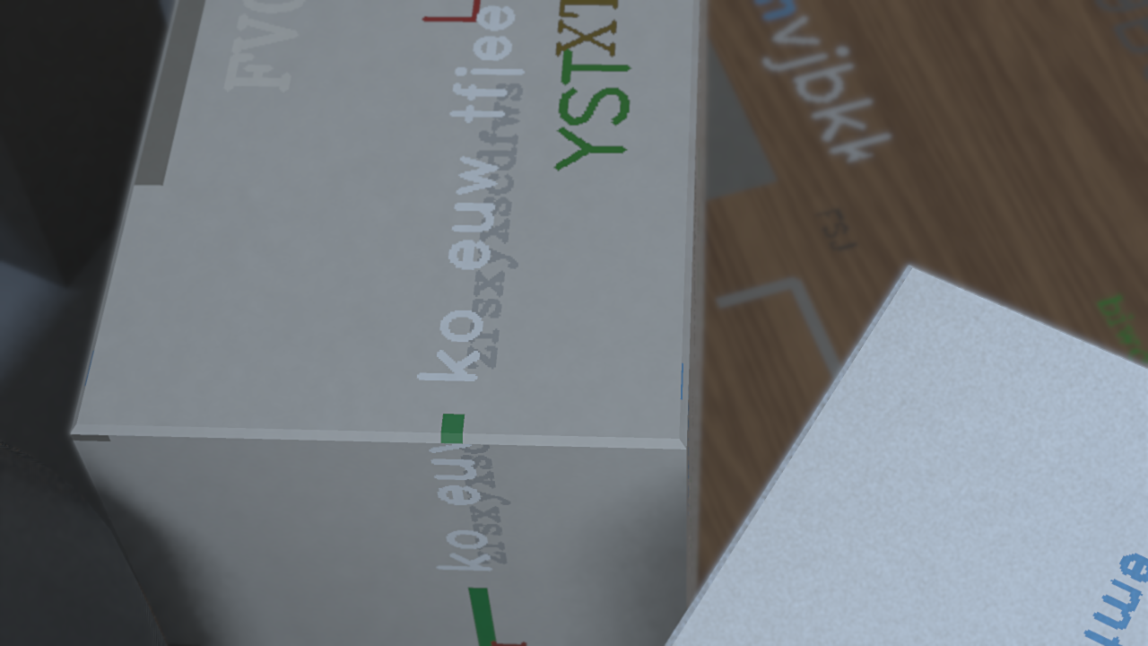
Prompt: Quick one: depth of the surface at column 82, row 23? No need to be exact.
Response: 43 centimeters.

Prompt: How much distance separates the camera from the surface at column 83, row 204? No need to be exact.
Response: 45 centimeters.

Prompt: what depth is the surface at column 100, row 280 at
No need to be exact.
Response: 46 centimeters.

Prompt: The surface at column 163, row 2 — depth? No need to be exact.
Response: 51 centimeters.

